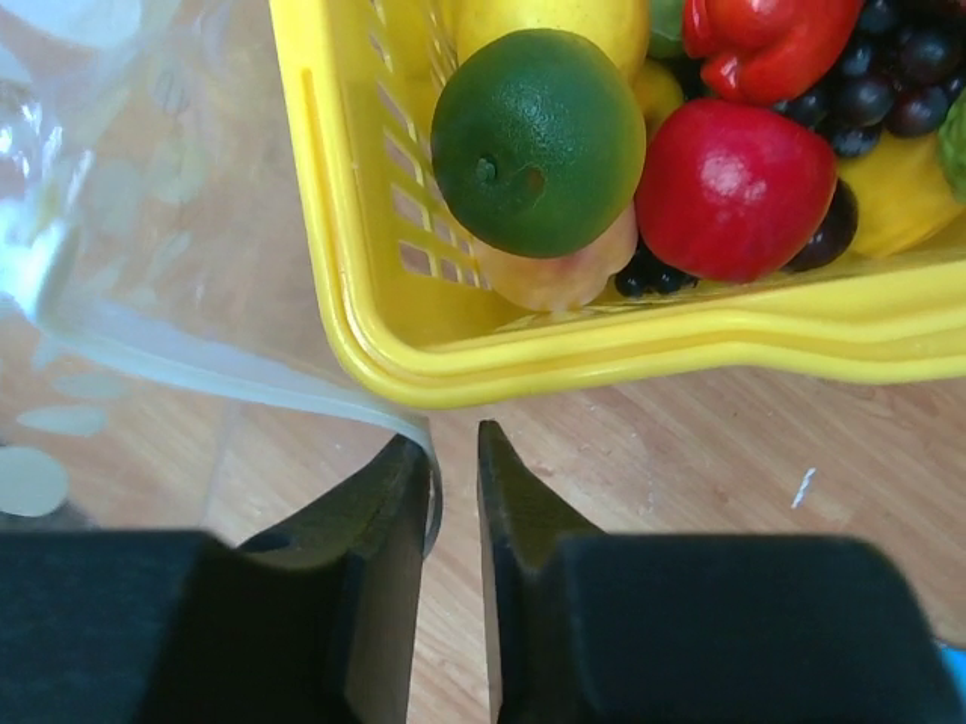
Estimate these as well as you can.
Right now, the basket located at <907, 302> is 104 millimetres from the gripper tips.
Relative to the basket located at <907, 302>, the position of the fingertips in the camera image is lower.
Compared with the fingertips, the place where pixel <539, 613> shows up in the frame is lower.
